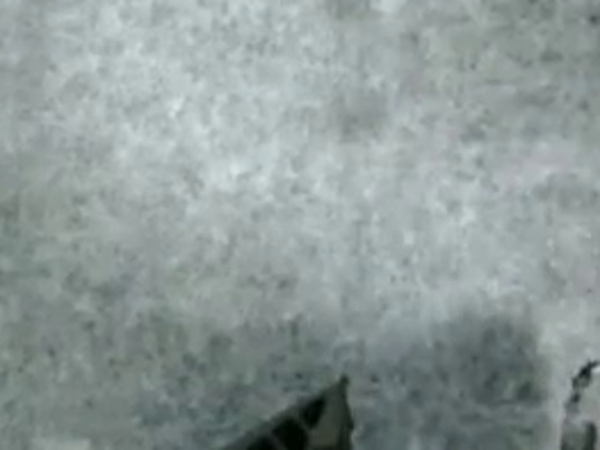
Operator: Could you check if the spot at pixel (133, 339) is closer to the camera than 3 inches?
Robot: no
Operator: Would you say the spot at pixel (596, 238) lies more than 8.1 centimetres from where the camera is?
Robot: yes
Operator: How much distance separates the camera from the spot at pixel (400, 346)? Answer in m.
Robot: 0.13 metres
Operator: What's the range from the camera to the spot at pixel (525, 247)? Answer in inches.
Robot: 5 inches
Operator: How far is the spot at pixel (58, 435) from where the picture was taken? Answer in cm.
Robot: 14 centimetres
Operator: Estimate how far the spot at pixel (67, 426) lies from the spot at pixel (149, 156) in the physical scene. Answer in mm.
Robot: 39 millimetres
